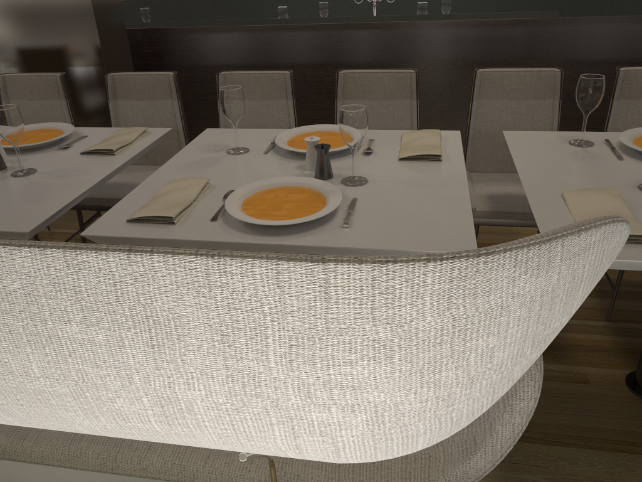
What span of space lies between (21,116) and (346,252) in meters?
1.22

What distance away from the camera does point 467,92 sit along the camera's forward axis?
3.43 metres

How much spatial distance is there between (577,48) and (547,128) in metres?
1.13

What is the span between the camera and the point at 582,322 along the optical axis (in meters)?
2.24

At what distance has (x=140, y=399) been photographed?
76cm

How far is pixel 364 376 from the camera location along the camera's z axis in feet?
2.20

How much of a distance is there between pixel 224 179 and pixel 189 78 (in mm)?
2189

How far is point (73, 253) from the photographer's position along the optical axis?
2.20 ft

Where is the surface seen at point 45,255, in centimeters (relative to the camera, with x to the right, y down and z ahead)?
(-34, 5, 68)

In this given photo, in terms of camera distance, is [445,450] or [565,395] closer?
[445,450]

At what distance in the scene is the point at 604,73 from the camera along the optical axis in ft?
10.7

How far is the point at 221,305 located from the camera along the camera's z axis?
659mm

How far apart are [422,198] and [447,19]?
222 cm

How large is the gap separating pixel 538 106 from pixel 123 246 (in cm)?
213

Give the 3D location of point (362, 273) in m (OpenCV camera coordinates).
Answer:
(0.05, 0.06, 0.61)

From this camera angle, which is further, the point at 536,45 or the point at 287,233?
the point at 536,45

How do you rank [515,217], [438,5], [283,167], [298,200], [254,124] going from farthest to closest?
[438,5]
[254,124]
[515,217]
[283,167]
[298,200]

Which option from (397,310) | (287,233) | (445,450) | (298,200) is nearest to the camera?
(397,310)

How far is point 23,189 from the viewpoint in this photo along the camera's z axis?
5.76 feet

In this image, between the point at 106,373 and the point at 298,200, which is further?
the point at 298,200

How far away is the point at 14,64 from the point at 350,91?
2.09m

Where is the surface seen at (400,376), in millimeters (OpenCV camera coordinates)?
(97, 192, 672)

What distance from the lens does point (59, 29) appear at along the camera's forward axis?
3.10 m
